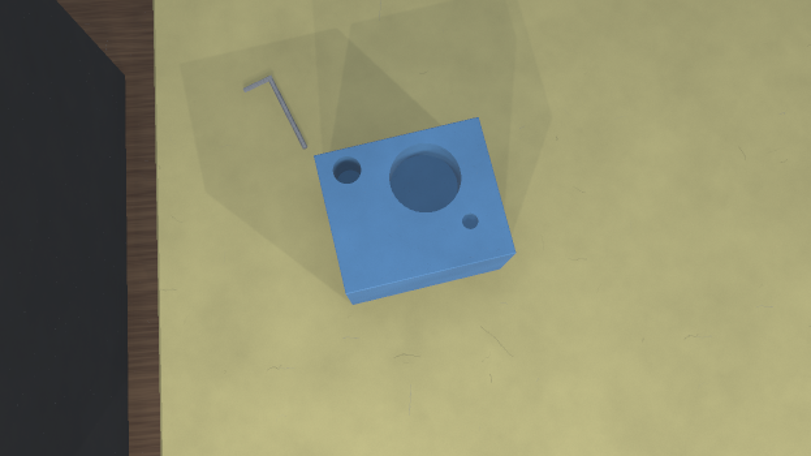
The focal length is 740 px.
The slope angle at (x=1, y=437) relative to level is 90°.
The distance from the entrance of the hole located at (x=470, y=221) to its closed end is 5 mm.
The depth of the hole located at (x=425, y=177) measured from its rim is 29 mm.
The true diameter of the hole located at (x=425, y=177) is 50 mm.
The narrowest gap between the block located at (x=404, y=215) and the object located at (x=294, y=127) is 33 mm.
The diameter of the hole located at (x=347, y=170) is 20 mm.
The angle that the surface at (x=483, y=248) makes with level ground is 0°.
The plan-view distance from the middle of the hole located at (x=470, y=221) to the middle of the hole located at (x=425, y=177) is 43 mm.
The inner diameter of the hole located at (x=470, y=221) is 11 mm.
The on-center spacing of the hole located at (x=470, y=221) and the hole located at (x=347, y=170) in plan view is 92 mm.
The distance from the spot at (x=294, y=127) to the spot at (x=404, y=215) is 146 mm.
